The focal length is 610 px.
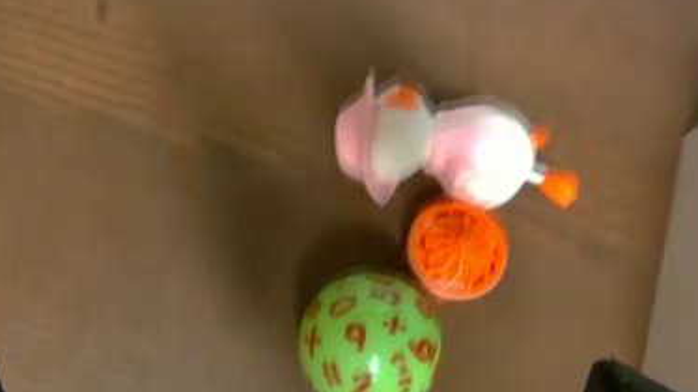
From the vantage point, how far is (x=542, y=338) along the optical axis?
1.116 feet

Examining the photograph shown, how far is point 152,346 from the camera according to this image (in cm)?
30.5

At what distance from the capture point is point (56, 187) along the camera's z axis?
0.322 meters

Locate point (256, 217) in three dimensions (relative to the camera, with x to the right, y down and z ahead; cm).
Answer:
(-5.2, 1.2, 33.6)

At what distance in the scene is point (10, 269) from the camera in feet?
0.998

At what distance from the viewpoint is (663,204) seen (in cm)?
37.8

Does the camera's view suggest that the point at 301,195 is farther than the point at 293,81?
No

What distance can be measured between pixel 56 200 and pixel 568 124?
306 millimetres

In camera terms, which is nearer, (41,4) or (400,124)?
(400,124)

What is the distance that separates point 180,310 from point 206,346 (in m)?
0.023

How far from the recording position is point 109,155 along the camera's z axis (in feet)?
1.093

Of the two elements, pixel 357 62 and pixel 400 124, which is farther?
pixel 357 62

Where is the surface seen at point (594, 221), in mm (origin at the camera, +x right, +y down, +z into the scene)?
(140, 14, 368)

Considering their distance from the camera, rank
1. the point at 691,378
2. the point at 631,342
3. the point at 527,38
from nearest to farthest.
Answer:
1. the point at 691,378
2. the point at 631,342
3. the point at 527,38

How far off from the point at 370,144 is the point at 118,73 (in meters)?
0.161

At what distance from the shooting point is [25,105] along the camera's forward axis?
0.334 metres

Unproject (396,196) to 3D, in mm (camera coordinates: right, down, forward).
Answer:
(26, 0, 353)

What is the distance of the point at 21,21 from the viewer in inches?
13.83

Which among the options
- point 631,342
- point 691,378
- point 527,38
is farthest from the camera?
point 527,38

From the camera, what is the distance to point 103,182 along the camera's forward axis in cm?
32.8

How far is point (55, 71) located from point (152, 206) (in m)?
0.106

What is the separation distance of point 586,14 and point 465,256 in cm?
20.4

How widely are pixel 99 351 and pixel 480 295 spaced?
0.670 feet
